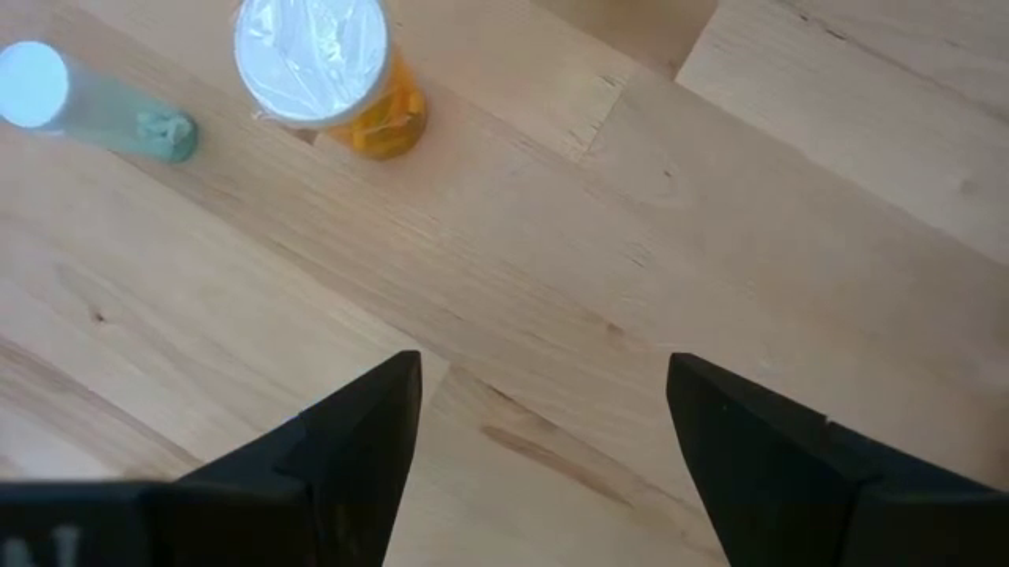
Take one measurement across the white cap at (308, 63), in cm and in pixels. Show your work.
Real size ≈ 4.4 cm
Edges: (238, 63), (390, 63)
Size in pixels = 390 − 238 = 152 px
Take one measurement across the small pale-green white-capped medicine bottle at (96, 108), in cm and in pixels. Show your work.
Real size ≈ 2.3 cm
Edges: (88, 143), (104, 75)
Size in pixels = √((104 − 88)² + (143 − 75)²) = 70 px
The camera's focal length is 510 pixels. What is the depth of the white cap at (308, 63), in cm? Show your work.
Distance from the camera = focal length × real size ÷ size in pixels = 510 × 4.4 ÷ 152 = 14.8 cm
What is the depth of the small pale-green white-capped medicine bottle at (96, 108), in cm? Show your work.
Distance from the camera = focal length × real size ÷ size in pixels = 510 × 2.3 ÷ 70 = 16.8 cm
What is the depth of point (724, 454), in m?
0.08
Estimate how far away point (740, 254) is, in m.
0.20
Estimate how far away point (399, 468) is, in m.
0.09
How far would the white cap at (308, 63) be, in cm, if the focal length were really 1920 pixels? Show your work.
Distance from the camera = focal length × real size ÷ size in pixels = 1920 × 4.4 ÷ 152 = 55.6 cm
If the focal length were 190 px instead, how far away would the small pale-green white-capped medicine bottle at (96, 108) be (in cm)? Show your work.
Distance from the camera = focal length × real size ÷ size in pixels = 190 × 2.3 ÷ 70 = 6.2 cm
